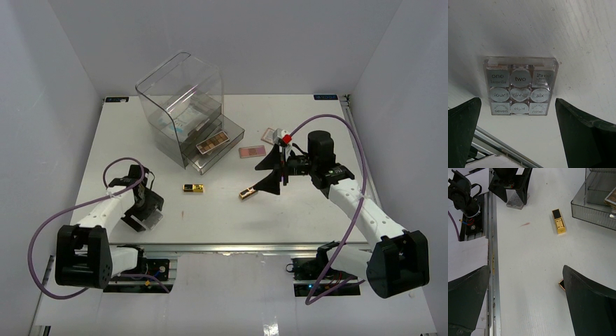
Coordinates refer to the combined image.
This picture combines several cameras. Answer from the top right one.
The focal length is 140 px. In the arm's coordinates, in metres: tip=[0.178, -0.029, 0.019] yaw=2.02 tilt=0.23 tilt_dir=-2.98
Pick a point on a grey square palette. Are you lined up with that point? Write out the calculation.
Grey square palette: pixel (519, 85)
Spot straight below the gripper: (517, 100)
Gap right in the picture ≈ 0.003 m
Gap up in the picture ≈ 0.023 m
Picture right, in the arm's axes = (cos(yaw), sin(yaw)) = (cos(2.02), sin(2.02)) = (-0.434, 0.901)
Picture up, in the arm's axes = (-sin(yaw), cos(yaw)) = (-0.901, -0.434)
Move = gap right * picture right + gap up * picture up = 0.003 * (-0.434, 0.901) + 0.023 * (-0.901, -0.434) = (-0.022, -0.007) m
New position = tip + move = (0.178, -0.029) + (-0.022, -0.007) = (0.156, -0.036) m
Length of the move = sqrt((-0.022)^2 + (-0.007)^2) = 0.023 m
Lined up (within 0.02 m)? 0.023 >= 0.02, so no
